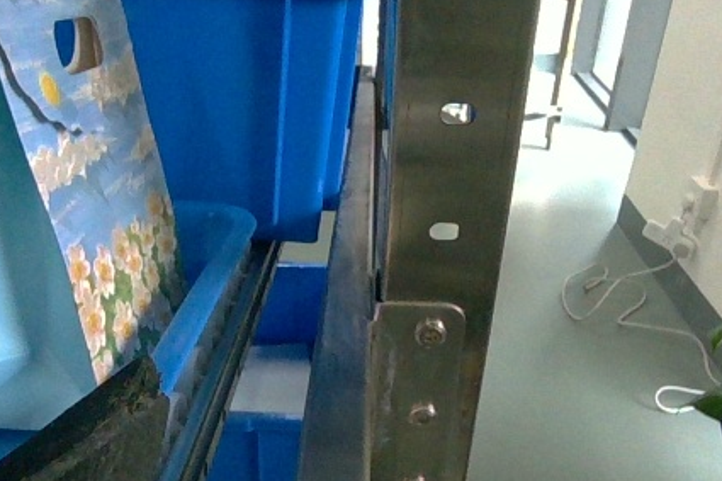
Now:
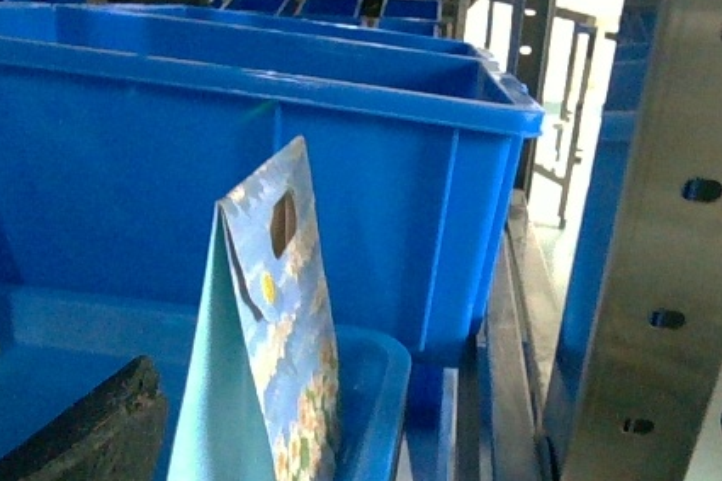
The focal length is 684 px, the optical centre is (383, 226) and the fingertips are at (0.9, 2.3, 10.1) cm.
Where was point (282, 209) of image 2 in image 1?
[77, 31]
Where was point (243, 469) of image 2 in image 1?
[47, 290]
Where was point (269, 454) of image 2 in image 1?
[61, 257]
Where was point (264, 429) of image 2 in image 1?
[51, 229]
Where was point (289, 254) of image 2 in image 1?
[89, 78]
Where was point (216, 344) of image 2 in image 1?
out of view
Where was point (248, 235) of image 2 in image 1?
[15, 24]
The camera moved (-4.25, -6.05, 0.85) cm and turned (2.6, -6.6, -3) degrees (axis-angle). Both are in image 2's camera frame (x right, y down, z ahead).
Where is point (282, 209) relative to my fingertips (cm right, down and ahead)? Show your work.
Same point in image 1: (77, 31)
Lens distortion: small
Without the rotation = (77, 31) rotated by (-2.6, 6.6, 3) degrees = (179, 59)
Parallax in y = 59 - 209 = -150 px
Pixels from centre = 59 - 226 = -167 px
Depth = (focal length · move down - pixels from centre · move ahead) / parallax = (684 · (-6.05) - (-167) · 0.85) / (-150) = (-4138.2 - (-141.95)) / (-150) = -3996.25 / (-150) = 26.6 cm
Right of the camera = (x - centre x) · depth / focal length = (282 - 383) · 26.6 / 684 = -3.9 cm
Down from the camera = (y - centre y) · depth / focal length = (209 - 226) · 26.6 / 684 = -0.7 cm
Offset = (right, down, depth) - fingertips = (-3.9, -0.7, 26.6) - (0.9, 2.3, 10.1) = (-4.8, -3.0, 16.5) cm
Is that point where the fingertips would close? no
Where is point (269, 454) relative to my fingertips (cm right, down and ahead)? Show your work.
Same point in image 1: (61, 257)
Lens distortion: small
Without the rotation = (61, 257) rotated by (-2.6, 6.6, 3) degrees = (150, 272)
Parallax in y = 272 - 454 = -182 px
Pixels from centre = 272 - 226 = 46 px
Depth = (focal length · move down - pixels from centre · move ahead) / parallax = (684 · (-6.05) - 46 · 0.85) / (-182) = (-4138.2 - 39.1) / (-182) = -4177.3 / (-182) = 23.0 cm
Right of the camera = (x - centre x) · depth / focal length = (269 - 383) · 23.0 / 684 = -3.8 cm
Down from the camera = (y - centre y) · depth / focal length = (454 - 226) · 23.0 / 684 = 7.7 cm
Offset = (right, down, depth) - fingertips = (-3.8, 7.7, 23.0) - (0.9, 2.3, 10.1) = (-4.7, 5.4, 12.9) cm
Is that point where the fingertips would close? no
